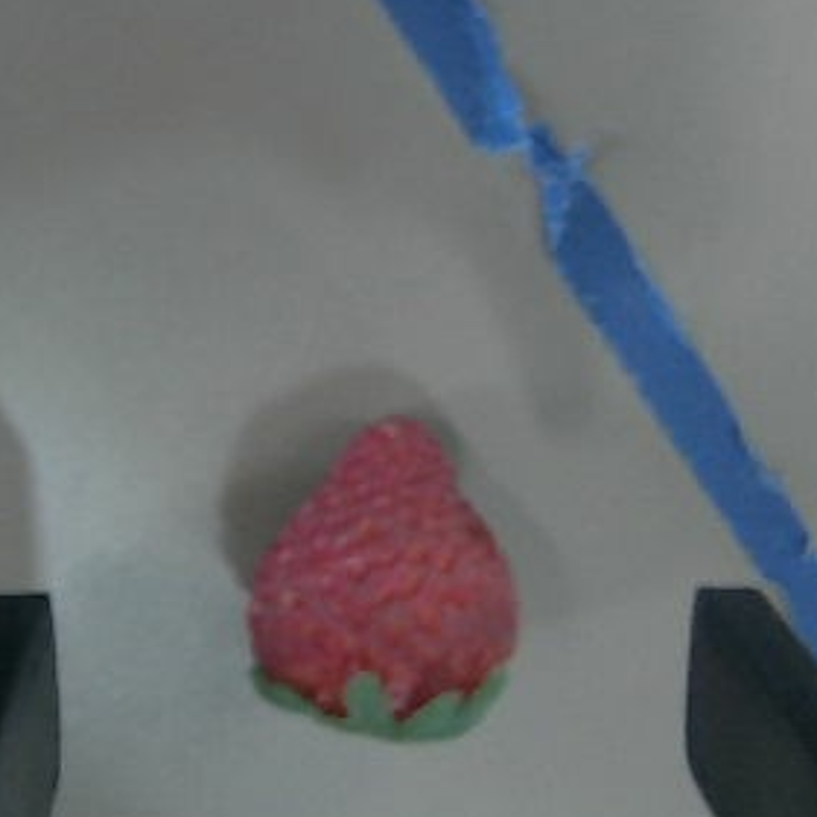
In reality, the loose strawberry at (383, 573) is 3 cm wide.
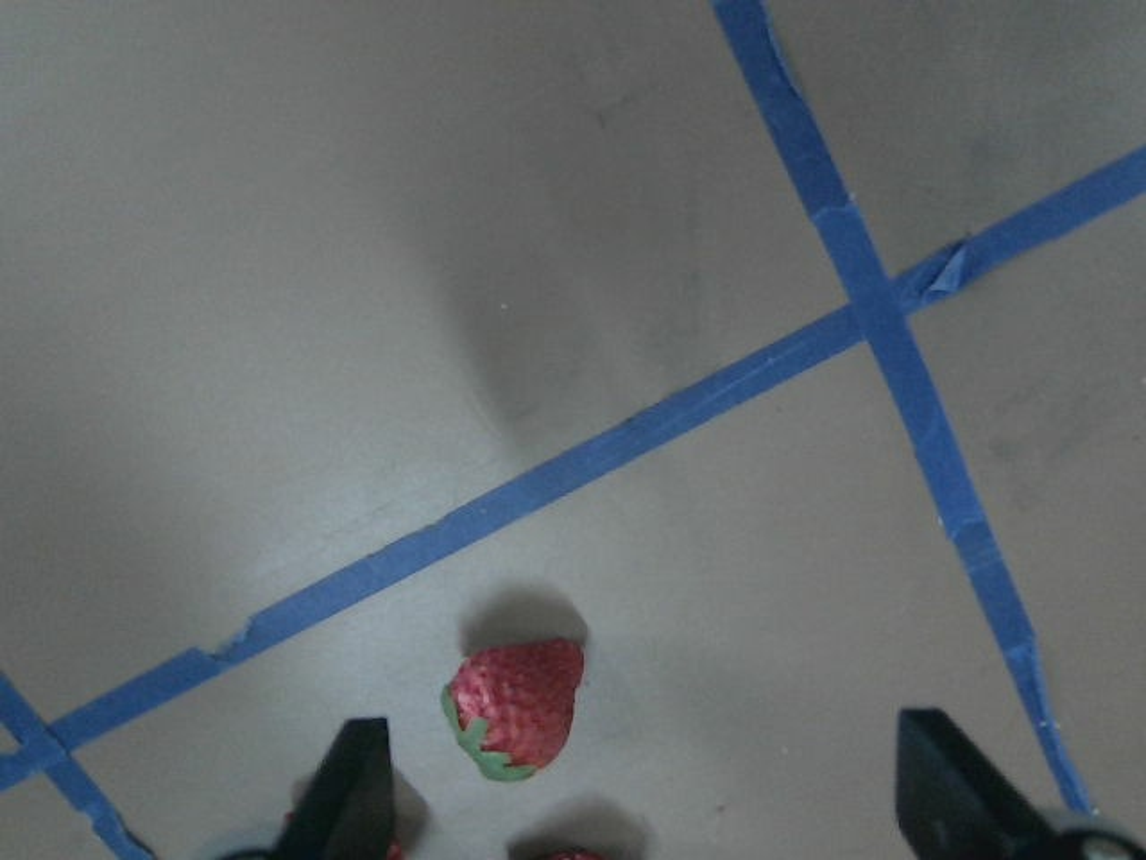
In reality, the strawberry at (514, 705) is 3 cm wide.
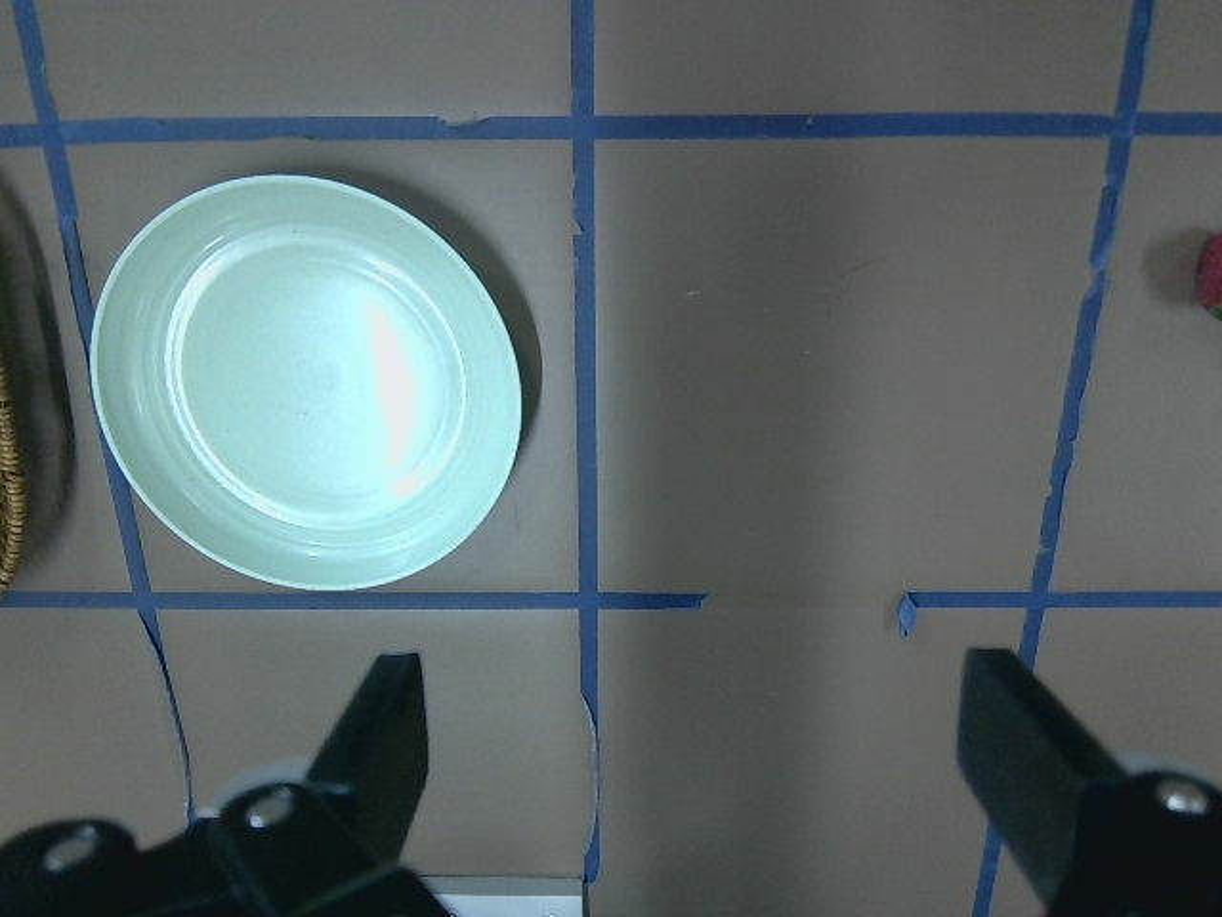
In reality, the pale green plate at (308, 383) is 20 cm wide.
